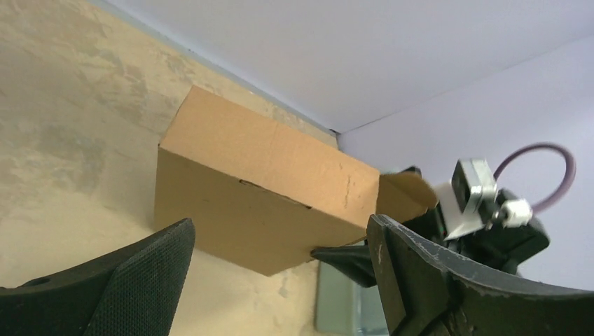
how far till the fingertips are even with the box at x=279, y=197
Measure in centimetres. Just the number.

5.7

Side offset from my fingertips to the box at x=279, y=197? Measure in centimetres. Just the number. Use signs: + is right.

-0.9

